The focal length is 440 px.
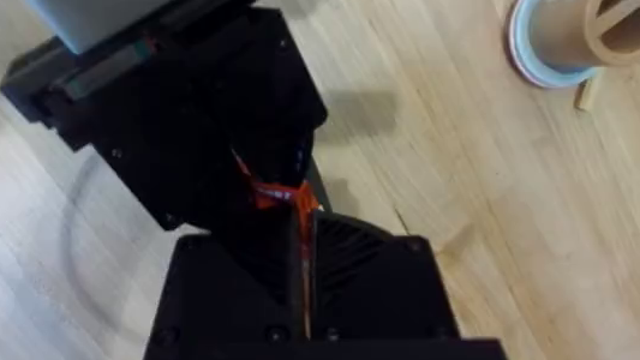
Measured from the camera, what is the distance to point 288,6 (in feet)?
0.95

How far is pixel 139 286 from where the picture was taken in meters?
0.30

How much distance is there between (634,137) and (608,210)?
0.06 metres

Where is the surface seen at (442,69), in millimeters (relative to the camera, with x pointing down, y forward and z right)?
(-80, 321, 88)

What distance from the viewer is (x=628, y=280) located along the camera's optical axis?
386mm

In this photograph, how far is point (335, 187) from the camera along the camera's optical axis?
31.6 centimetres

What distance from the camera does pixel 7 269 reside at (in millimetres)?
275

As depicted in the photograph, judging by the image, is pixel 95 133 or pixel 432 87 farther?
pixel 432 87

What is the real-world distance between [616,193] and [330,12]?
0.904 feet

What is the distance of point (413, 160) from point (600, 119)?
6.25 inches

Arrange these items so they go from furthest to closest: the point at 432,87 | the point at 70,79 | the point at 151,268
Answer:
the point at 432,87 → the point at 151,268 → the point at 70,79

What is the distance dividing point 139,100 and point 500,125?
0.909 ft

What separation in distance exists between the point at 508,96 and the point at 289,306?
26.6cm

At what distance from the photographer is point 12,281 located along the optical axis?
0.28 metres

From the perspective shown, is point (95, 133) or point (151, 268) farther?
point (151, 268)

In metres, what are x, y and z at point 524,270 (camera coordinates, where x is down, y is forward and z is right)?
(0.073, 0.362, 0.164)

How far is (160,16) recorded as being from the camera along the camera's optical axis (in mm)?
130

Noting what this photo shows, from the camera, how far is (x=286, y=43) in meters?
0.17

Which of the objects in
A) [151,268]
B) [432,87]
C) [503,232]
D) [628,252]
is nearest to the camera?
[151,268]

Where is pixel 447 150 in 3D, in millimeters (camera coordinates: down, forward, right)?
(-22, 331, 94)

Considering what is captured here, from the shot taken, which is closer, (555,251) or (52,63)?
(52,63)

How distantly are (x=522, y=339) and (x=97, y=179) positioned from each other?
35.1cm

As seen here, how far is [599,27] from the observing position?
11.31 inches
